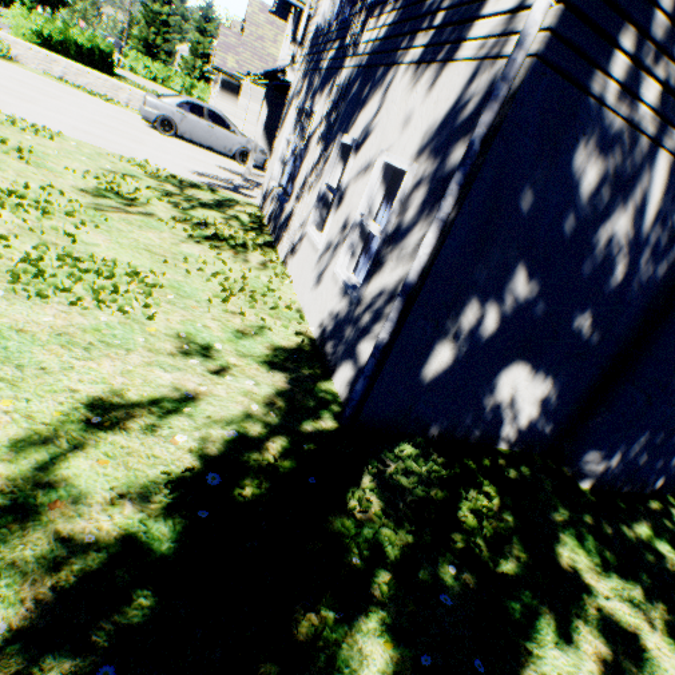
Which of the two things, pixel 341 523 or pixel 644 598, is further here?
pixel 644 598

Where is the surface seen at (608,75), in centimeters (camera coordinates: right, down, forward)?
(211, -203, 331)

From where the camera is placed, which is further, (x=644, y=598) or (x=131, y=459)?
(x=644, y=598)

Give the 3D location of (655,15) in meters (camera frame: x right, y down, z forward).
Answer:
(2.38, -2.39, 3.18)

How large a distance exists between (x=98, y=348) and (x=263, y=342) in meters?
1.85

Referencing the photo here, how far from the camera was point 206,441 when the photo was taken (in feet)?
11.6

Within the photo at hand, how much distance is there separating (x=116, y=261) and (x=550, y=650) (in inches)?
246

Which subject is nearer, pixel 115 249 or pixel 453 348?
pixel 453 348

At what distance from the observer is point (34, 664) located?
192cm

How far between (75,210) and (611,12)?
7.06 m

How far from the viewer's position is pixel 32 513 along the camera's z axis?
99.8 inches

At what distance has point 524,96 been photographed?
3.24m

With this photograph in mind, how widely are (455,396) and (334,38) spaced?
767 centimetres

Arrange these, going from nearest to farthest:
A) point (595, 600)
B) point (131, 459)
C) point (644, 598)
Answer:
point (131, 459) < point (595, 600) < point (644, 598)

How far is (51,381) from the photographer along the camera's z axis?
3.54 meters

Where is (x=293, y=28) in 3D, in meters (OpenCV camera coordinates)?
(-1.44, -10.45, 15.29)

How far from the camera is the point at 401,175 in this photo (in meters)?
5.30

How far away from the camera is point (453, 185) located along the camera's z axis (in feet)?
11.5

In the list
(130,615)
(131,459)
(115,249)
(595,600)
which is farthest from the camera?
(115,249)

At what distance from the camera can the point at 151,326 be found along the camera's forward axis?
4.81 metres

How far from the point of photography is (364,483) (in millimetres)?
3771

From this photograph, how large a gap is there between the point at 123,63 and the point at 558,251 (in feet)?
180

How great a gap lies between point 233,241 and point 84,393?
5.71m
